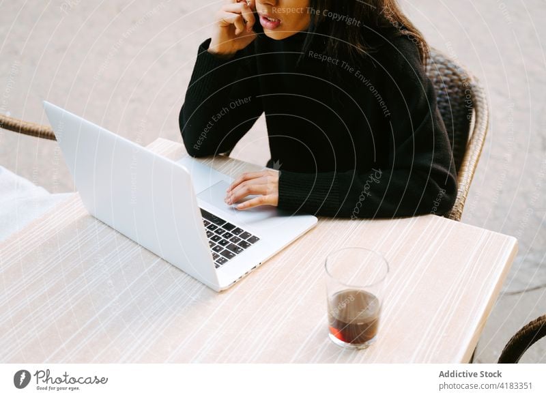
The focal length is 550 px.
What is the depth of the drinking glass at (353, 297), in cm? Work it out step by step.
Opposite edges: (356, 246), (356, 348)
Actual size: about 10.8 cm
Size in pixels = 348 - 246 = 102 px
Depth = focal length * actual size / size in pixels = 550 * 10.8 / 102 = 58.2 cm
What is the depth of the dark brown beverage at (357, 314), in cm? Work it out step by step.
Opposite edges: (354, 289), (354, 347)
Actual size: about 6.1 cm
Size in pixels = 347 - 289 = 58 px
Depth = focal length * actual size / size in pixels = 550 * 6.1 / 58 = 57.8 cm
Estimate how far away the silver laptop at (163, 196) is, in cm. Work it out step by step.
Opposite edges: (43, 104), (299, 238)
Actual size: about 36.1 cm
Size in pixels = sqrt((299 - 43)^2 + (238 - 104)^2) = 289 px
Depth = focal length * actual size / size in pixels = 550 * 36.1 / 289 = 68.7 cm
